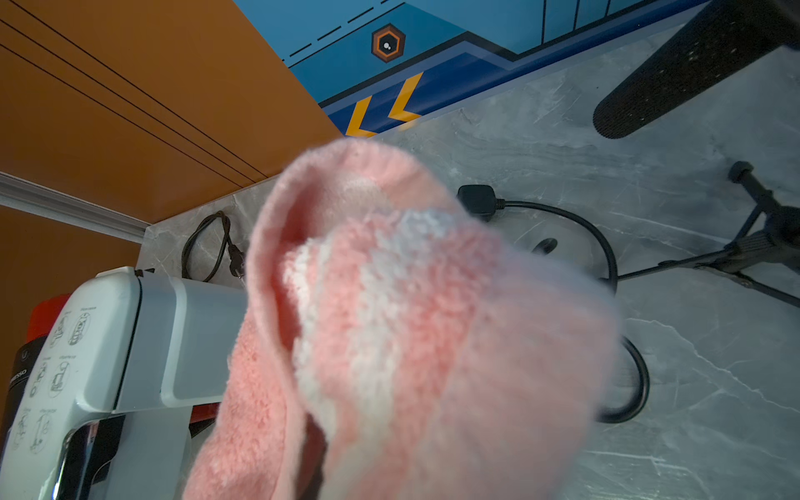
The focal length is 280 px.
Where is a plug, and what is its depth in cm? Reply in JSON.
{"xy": [476, 196], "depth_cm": 33.7}
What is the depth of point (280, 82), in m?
0.41
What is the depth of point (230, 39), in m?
0.35
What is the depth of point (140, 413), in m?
0.22
